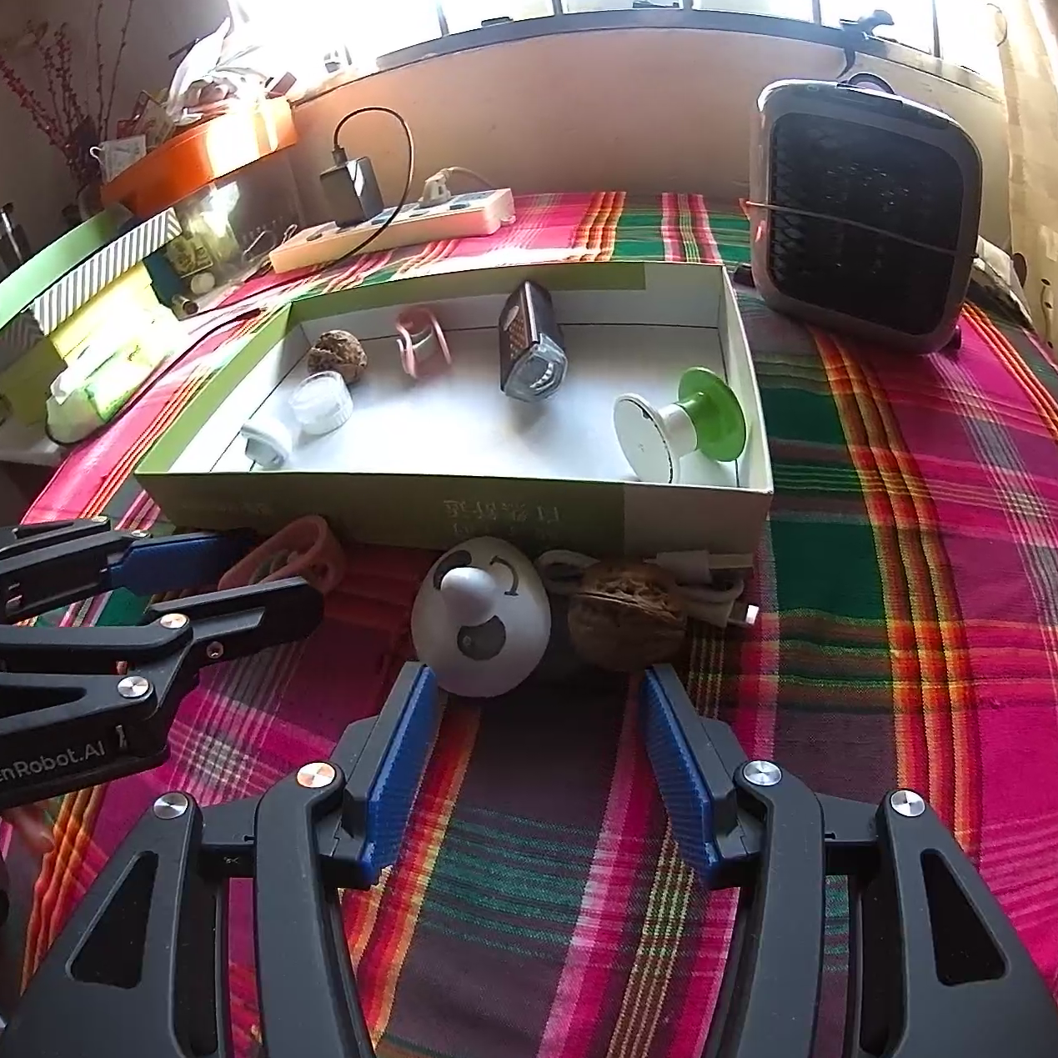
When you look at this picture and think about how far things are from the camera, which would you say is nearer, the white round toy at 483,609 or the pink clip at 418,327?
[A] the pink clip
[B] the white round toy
B

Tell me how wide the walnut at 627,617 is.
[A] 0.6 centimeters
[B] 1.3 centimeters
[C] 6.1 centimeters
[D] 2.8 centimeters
D

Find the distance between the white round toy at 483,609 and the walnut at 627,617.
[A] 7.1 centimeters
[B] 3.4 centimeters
B

